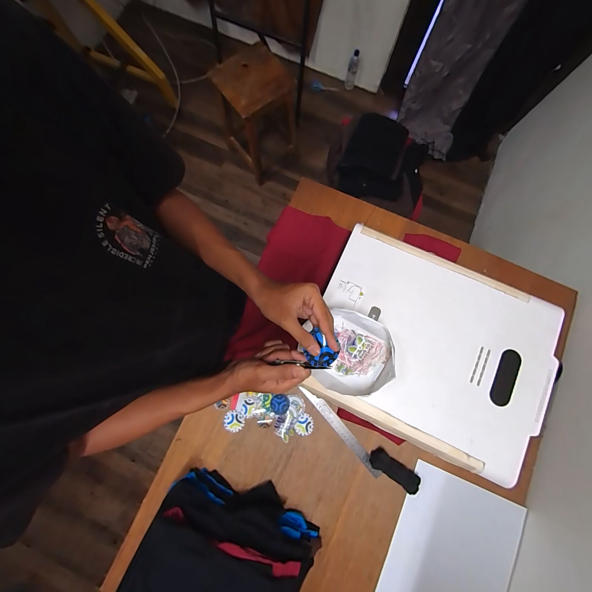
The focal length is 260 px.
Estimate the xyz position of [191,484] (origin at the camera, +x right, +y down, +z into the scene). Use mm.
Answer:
(-252, 452, 614)

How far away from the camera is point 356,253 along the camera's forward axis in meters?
0.609

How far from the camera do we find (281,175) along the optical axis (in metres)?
1.705

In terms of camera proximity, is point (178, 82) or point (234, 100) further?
point (178, 82)

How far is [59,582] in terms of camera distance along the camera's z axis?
1313 millimetres

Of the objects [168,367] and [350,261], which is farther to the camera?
[350,261]

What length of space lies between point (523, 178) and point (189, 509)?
2.313 m

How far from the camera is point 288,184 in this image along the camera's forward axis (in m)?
1.673

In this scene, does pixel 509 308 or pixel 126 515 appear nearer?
pixel 509 308

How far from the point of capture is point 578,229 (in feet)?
4.717

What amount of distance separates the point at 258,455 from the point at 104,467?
1299mm

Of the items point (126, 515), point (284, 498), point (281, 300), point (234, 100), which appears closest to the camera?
point (281, 300)

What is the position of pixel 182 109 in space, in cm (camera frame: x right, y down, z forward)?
(-78.4, -128.4, 176.4)

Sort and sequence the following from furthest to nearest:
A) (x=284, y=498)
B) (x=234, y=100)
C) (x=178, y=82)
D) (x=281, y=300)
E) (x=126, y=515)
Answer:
(x=178, y=82) > (x=126, y=515) > (x=234, y=100) > (x=284, y=498) > (x=281, y=300)

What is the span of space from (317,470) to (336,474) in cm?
5.1

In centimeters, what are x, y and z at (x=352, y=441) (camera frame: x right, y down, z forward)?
(15.0, 38.7, 68.3)

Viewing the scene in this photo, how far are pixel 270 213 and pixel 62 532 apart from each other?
207.8 cm

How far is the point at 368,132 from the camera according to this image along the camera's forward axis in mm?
1150

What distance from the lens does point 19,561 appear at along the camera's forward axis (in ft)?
4.355

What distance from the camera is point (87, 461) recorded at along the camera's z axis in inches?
55.63

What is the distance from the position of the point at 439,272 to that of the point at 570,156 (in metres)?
1.633

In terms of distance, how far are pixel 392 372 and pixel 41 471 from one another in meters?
0.520

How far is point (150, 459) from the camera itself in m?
1.394
